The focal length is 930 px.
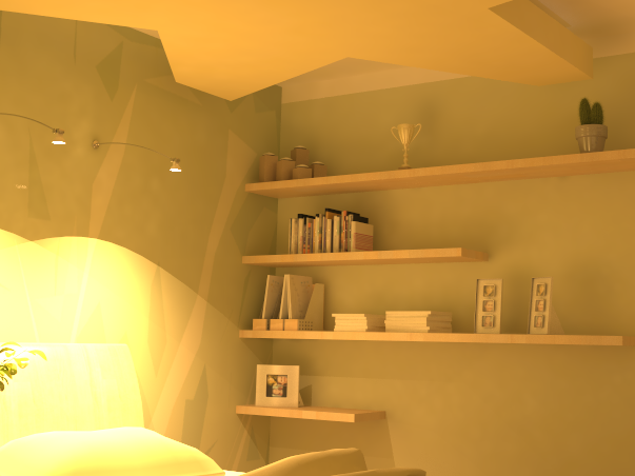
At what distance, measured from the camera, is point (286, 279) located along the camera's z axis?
4993 millimetres

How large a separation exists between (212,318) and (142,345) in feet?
1.67

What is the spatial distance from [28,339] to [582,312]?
96.9 inches

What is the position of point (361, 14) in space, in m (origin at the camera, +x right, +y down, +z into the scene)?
(0.17, -0.85, 3.50)

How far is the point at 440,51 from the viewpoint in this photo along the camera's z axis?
154 inches

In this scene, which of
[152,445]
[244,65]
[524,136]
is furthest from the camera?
[524,136]

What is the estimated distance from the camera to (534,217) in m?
4.50

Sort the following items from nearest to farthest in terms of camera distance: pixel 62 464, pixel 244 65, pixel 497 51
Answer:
pixel 62 464 < pixel 497 51 < pixel 244 65

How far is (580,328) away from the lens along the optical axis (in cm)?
431

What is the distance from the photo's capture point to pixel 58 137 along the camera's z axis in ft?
11.4

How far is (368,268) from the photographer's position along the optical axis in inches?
198

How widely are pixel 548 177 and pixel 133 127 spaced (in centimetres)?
201

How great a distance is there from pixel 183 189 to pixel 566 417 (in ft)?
7.14

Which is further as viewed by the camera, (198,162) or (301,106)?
(301,106)

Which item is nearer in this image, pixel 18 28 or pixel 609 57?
pixel 18 28

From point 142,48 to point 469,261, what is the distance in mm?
1922

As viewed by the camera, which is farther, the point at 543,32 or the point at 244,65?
the point at 244,65

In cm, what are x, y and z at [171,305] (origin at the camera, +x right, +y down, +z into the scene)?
(-72, 33, 467)

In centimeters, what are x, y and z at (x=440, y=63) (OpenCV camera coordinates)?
(55, -77, 409)

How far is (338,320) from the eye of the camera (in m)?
4.75

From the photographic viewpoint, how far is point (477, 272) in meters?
4.64

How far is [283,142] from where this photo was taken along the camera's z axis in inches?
214

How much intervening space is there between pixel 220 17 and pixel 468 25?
0.96m
